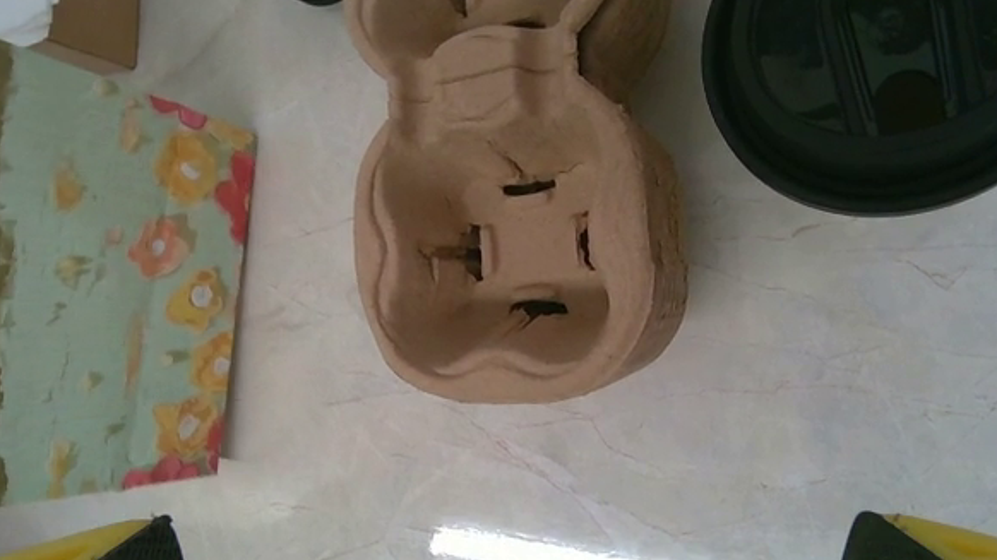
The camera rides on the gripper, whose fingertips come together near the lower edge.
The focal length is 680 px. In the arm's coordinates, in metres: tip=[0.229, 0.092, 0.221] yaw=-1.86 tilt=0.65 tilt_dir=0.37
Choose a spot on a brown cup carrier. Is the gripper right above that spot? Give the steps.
Brown cup carrier: at (521, 271)
Going straight down, the gripper lands at: (723, 398)
Gap right in the picture ≈ -0.066 m
Gap up in the picture ≈ 0.052 m
Picture right, in the arm's axes = (cos(yaw), sin(yaw)) = (cos(-1.86), sin(-1.86)) = (-0.285, -0.958)
Picture up, in the arm's axes = (-sin(yaw), cos(yaw)) = (0.958, -0.285)
Move = gap right * picture right + gap up * picture up = -0.066 * (-0.285, -0.958) + 0.052 * (0.958, -0.285) = (0.069, 0.048) m
New position = tip + move = (0.229, 0.092) + (0.069, 0.048) = (0.298, 0.140) m
Length of the move = sqrt(0.069^2 + 0.048^2) = 0.084 m
Lined up (within 0.02 m)? 0.084 >= 0.02, so no
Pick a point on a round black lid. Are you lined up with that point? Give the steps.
Round black lid: at (879, 43)
Going straight down, the gripper lands at: (723, 398)
Gap right in the picture ≈ 0.054 m
Gap up in the picture ≈ 0.096 m
Picture right, in the arm's axes = (cos(yaw), sin(yaw)) = (cos(-1.86), sin(-1.86)) = (-0.285, -0.958)
Picture up, in the arm's axes = (-sin(yaw), cos(yaw)) = (0.958, -0.285)
Move = gap right * picture right + gap up * picture up = 0.054 * (-0.285, -0.958) + 0.096 * (0.958, -0.285) = (0.077, -0.079) m
New position = tip + move = (0.229, 0.092) + (0.077, -0.079) = (0.306, 0.013) m
Length of the move = sqrt(0.077^2 + (-0.079)^2) = 0.110 m
Lined up (within 0.02 m)? 0.110 >= 0.02, so no
